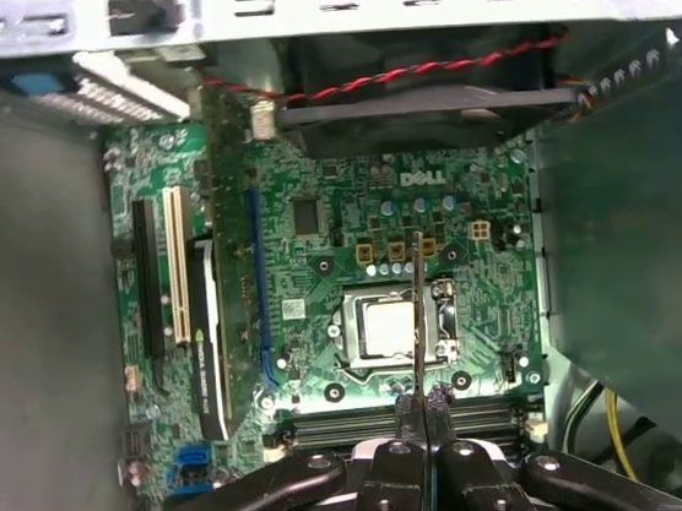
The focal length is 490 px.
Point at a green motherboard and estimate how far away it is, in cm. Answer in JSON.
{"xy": [312, 235], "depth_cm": 28.4}
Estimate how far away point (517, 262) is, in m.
0.290
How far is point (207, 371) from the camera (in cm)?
21.2
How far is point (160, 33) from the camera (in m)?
0.126
